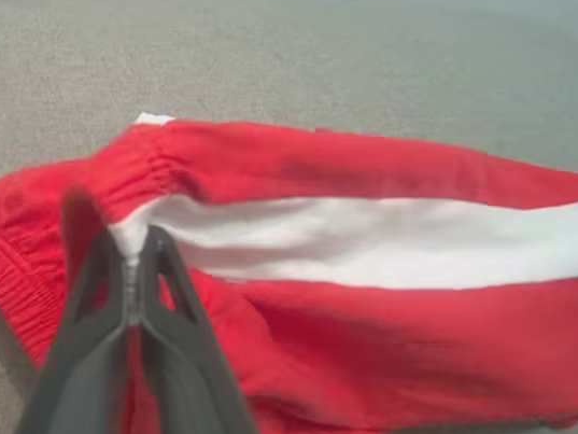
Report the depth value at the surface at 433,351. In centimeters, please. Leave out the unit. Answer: 19.0
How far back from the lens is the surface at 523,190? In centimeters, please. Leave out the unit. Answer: 23.2
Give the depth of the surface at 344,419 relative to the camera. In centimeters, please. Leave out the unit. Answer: 18.6
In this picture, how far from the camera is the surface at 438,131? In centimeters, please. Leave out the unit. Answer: 39.0
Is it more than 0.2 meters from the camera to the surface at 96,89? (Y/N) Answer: Y
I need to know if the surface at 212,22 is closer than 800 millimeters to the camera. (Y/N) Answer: Y
